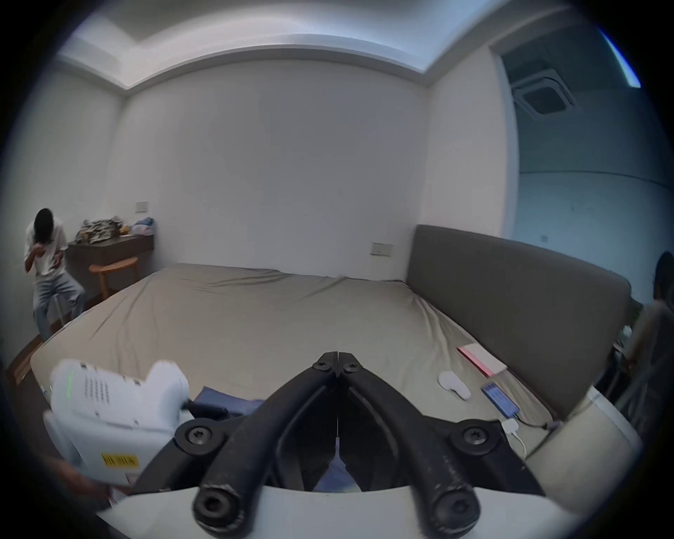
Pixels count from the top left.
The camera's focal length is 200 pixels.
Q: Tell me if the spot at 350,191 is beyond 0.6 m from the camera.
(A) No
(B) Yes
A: (B) Yes
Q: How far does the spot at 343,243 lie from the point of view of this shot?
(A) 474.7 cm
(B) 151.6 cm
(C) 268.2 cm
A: (B) 151.6 cm
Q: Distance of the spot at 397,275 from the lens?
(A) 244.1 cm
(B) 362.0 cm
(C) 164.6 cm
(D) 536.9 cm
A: (C) 164.6 cm
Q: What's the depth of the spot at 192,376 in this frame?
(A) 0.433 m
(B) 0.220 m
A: (A) 0.433 m
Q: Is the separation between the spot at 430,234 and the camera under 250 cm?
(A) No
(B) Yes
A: (B) Yes
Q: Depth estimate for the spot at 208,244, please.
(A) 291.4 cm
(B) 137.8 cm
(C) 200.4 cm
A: (B) 137.8 cm
